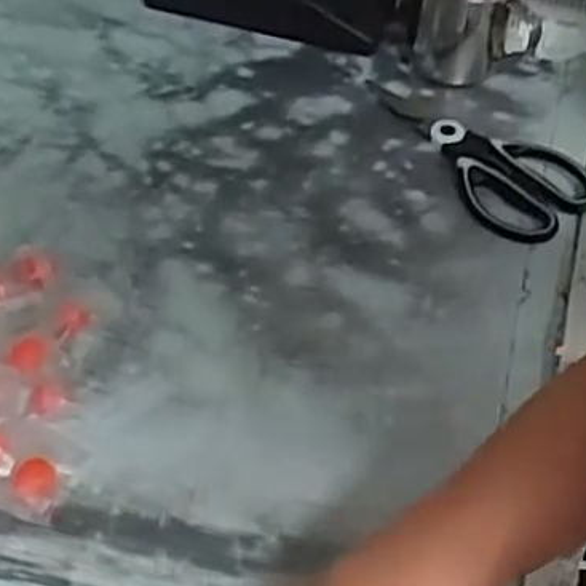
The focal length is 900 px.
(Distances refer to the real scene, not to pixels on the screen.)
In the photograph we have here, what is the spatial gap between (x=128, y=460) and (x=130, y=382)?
5.1 cm

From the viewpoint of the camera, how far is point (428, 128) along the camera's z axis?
66.2cm

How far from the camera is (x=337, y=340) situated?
0.538 meters

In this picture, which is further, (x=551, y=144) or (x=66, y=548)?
(x=551, y=144)

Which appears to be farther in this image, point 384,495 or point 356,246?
point 356,246

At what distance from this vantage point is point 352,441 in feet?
1.606

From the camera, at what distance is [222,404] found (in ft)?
1.624

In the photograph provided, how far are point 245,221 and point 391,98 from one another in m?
0.177

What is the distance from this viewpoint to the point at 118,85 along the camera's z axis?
2.264ft

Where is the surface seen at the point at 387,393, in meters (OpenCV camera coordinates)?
(0.054, 0.057, 0.514)

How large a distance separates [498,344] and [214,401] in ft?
0.572

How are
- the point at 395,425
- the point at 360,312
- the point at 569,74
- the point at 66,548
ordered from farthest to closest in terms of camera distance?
the point at 569,74, the point at 360,312, the point at 395,425, the point at 66,548

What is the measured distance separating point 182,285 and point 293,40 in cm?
27.1

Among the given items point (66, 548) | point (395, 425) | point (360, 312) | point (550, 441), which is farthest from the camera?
point (360, 312)

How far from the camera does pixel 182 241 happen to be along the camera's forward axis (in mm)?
583

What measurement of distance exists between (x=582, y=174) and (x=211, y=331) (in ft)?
0.950

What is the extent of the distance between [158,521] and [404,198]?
287 millimetres

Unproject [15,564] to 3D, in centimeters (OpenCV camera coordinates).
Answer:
(-13.4, 13.0, 43.2)

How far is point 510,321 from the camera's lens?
1.814 ft

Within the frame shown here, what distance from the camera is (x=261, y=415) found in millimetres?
496

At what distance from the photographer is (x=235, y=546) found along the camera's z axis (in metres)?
0.444

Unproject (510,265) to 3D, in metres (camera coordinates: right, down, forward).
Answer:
(0.141, -0.018, 0.587)

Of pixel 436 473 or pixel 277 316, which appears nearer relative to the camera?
pixel 436 473
